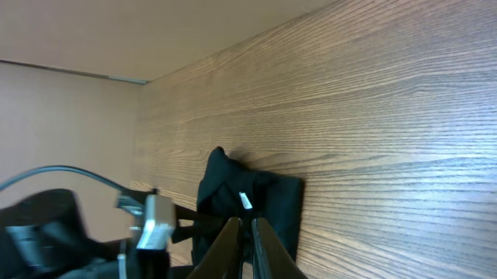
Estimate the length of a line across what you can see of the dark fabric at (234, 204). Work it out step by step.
True span ~ 19.1 cm
Endpoints: (199, 190), (298, 230)
Span in the image = sqrt((298 - 199)**2 + (230 - 190)**2) = 107 px
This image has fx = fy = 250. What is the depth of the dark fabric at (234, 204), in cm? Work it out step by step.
Depth = focal length * true span / span in the image = 250 * 19.1 / 107 = 44.6 cm
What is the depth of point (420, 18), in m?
0.326
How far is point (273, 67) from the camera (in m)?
0.502
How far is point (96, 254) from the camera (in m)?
0.273
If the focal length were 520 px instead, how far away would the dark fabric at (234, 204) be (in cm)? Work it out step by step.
Depth = focal length * true span / span in the image = 520 * 19.1 / 107 = 92.8 cm
